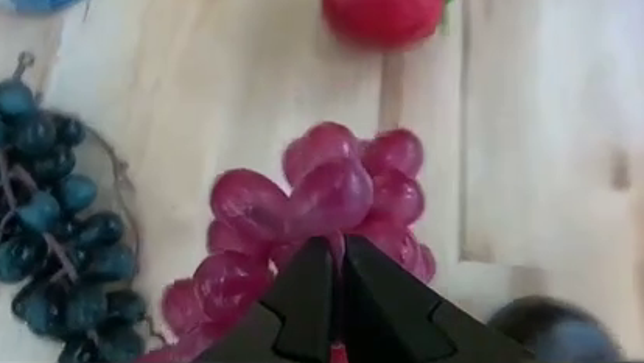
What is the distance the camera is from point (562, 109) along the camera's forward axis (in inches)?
10.82

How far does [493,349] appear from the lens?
0.063 m

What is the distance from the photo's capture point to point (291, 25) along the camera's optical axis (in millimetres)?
280

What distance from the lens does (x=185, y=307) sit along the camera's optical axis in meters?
0.128

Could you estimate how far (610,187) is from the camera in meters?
0.266

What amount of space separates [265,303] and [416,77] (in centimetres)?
22.3

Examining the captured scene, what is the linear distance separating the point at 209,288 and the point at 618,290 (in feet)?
0.716

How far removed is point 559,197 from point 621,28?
107mm

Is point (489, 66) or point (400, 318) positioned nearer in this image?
point (400, 318)

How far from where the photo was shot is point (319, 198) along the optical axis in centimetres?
12.4

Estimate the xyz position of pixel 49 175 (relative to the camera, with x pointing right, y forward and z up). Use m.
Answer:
(-0.125, 0.225, 0.003)

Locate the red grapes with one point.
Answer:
(304, 232)

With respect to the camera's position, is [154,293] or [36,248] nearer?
[36,248]

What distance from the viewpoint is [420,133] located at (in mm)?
268

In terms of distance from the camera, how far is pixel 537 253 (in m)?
0.256

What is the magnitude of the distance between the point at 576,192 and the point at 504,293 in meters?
0.065

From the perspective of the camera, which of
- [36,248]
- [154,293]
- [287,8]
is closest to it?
[36,248]

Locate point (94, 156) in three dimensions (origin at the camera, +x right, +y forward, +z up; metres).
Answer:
(-0.118, 0.256, 0.013)
